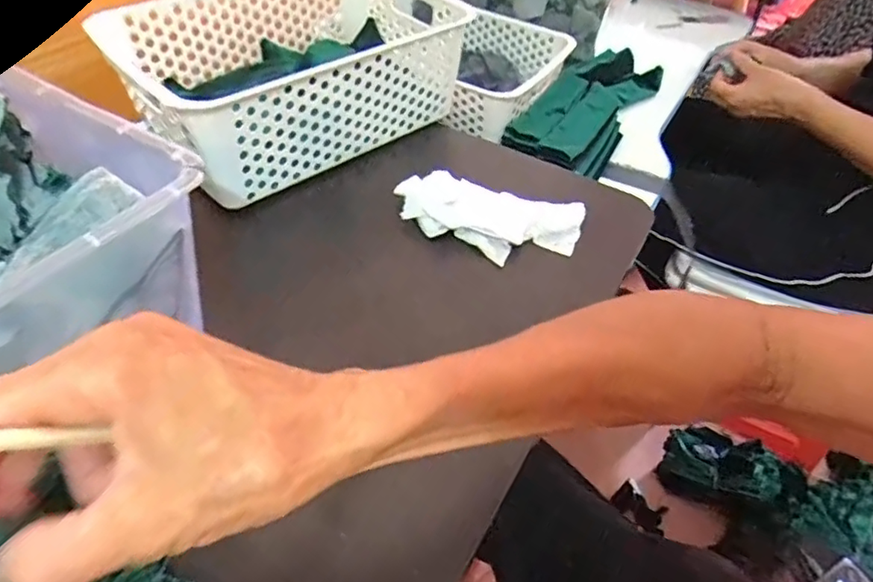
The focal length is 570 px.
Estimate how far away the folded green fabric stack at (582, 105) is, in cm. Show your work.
Edges: (626, 47), (547, 162)
True size: about 19.3 cm
Size in pixels = sqrt((626 - 547)^2 + (162 - 47)^2) = 140 px
Depth = focal length * true size / size in pixels = 570 * 19.3 / 140 = 78.6 cm
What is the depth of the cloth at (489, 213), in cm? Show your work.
Edges: (393, 192), (580, 236)
True size: about 16.6 cm
Size in pixels = sqrt((580 - 393)^2 + (236 - 192)^2) = 192 px
Depth = focal length * true size / size in pixels = 570 * 16.6 / 192 = 49.3 cm
